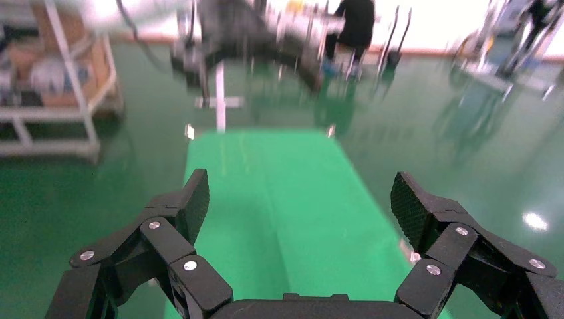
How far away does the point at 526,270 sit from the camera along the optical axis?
83 millimetres

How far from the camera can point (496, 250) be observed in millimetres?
91

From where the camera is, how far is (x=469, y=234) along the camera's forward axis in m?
0.096

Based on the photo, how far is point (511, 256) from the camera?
87 millimetres
